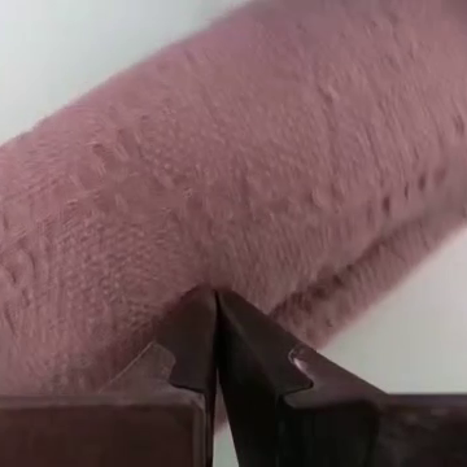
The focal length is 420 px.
To line the gripper up with the towel at pixel (184, 195), it needs to move 0.8 cm left.
For the arm to point straight at the towel at pixel (184, 195), its up/down shift in the gripper's own frame is 2.8 cm up.
The remaining forward travel before the fingers are even with the towel at pixel (184, 195) is 1.0 cm.
